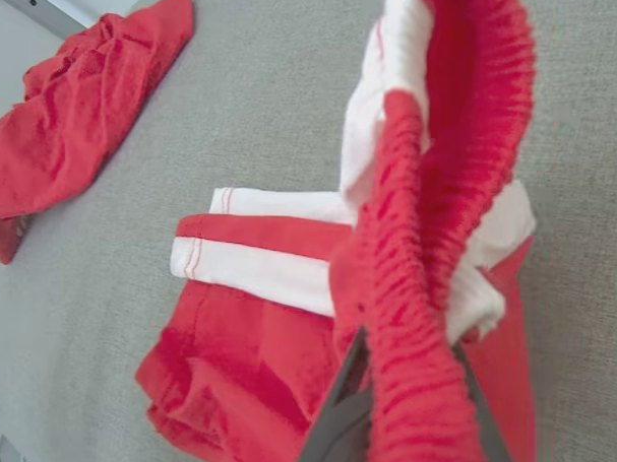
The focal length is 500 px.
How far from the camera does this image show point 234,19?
1.345 ft

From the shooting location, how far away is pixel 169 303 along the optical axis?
12.63 inches

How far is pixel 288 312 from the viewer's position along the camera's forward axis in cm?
23.1

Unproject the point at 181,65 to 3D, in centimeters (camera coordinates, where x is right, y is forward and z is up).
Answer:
(-9.6, 43.2, 12.9)

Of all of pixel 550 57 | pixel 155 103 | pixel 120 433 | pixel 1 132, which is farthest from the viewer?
pixel 1 132

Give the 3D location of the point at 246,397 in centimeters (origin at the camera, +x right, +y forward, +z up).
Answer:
(-2.7, 22.3, -7.3)

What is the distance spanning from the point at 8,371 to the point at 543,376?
472 millimetres

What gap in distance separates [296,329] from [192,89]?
241mm

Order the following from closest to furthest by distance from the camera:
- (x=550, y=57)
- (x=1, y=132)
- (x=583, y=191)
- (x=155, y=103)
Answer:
(x=583, y=191), (x=550, y=57), (x=155, y=103), (x=1, y=132)

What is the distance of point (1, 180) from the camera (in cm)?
47.4

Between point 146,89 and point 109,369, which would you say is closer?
point 109,369

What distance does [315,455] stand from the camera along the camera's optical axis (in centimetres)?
6.7

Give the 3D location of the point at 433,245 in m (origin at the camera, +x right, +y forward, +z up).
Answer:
(0.023, 0.091, -0.003)

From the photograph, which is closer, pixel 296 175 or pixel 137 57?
pixel 296 175

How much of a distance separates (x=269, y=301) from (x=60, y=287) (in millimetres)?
263

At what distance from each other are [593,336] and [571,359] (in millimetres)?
11

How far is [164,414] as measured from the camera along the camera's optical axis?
270mm

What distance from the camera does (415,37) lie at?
0.272ft

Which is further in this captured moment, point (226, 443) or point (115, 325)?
point (115, 325)

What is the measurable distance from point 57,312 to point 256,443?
0.276m

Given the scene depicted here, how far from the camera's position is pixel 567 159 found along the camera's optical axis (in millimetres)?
180

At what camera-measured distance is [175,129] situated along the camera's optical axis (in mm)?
394
